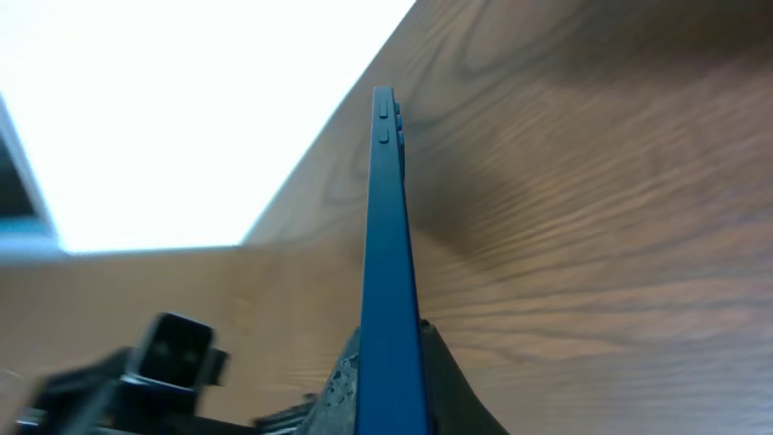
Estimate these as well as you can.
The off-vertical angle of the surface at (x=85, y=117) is 2°.
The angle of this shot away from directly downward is 55°.
